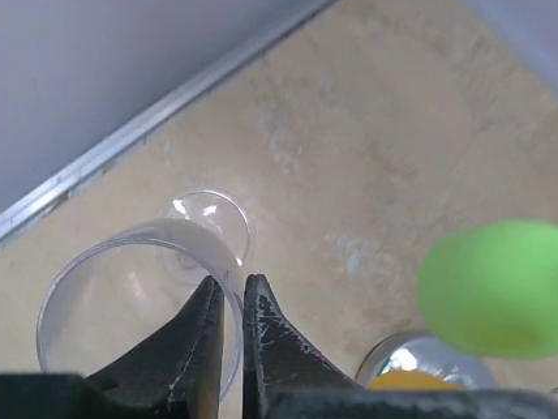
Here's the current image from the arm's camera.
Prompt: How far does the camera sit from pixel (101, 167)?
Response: About 0.489 meters.

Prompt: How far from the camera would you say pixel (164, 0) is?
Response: That's 0.411 meters.

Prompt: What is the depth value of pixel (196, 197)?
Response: It's about 0.485 meters away.

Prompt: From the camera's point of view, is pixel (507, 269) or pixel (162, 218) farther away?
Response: Farther: pixel (162, 218)

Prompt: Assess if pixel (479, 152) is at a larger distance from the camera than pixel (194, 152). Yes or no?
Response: yes

